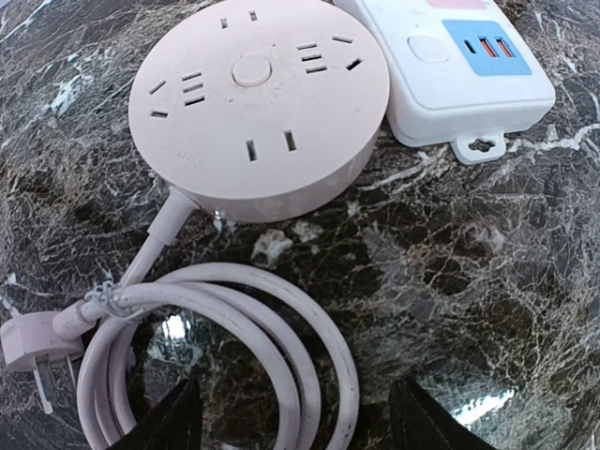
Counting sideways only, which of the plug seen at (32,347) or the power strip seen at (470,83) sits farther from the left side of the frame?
The power strip
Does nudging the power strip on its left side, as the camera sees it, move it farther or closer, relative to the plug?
Farther
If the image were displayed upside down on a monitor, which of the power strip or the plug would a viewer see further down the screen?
The power strip
